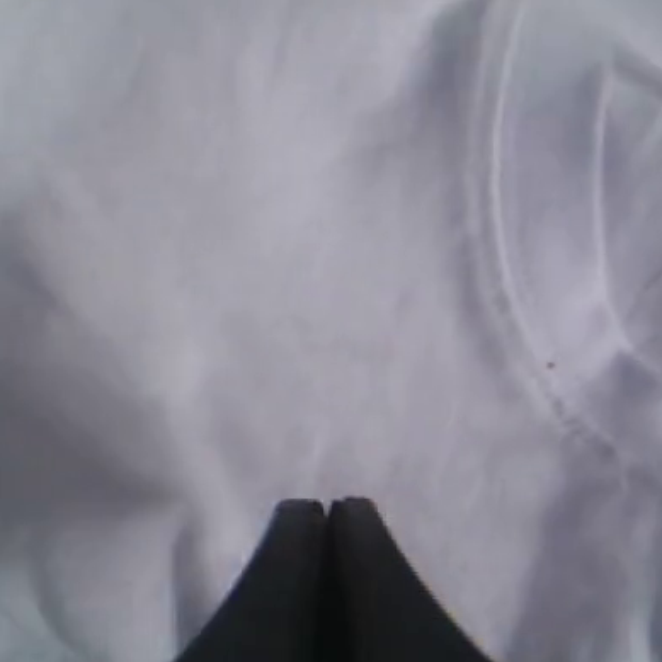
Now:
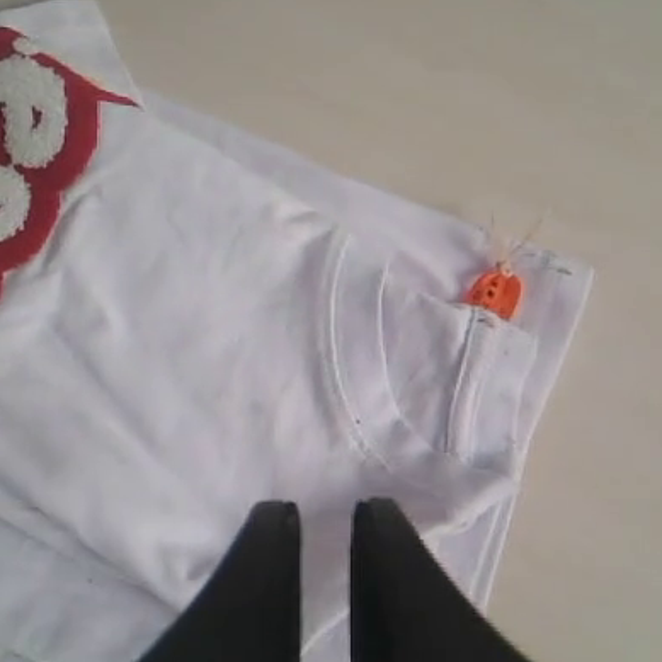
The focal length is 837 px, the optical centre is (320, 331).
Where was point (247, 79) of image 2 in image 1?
out of view
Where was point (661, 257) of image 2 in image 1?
out of view
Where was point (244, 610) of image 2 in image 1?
on the gripper
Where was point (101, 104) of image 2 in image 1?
out of view
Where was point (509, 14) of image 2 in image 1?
out of view
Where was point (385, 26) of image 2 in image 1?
out of view
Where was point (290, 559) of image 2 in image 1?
on the gripper
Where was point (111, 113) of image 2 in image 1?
out of view
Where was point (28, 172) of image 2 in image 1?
out of view
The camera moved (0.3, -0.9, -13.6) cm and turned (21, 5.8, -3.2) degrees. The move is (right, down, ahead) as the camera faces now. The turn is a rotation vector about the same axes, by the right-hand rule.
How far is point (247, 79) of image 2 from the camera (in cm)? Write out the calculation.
Same point in image 1: out of view, so can't triangulate
Depth by eye ≈ 39.2 cm
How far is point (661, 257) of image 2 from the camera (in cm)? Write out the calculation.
Same point in image 1: out of view, so can't triangulate
Depth by eye ≈ 36.5 cm
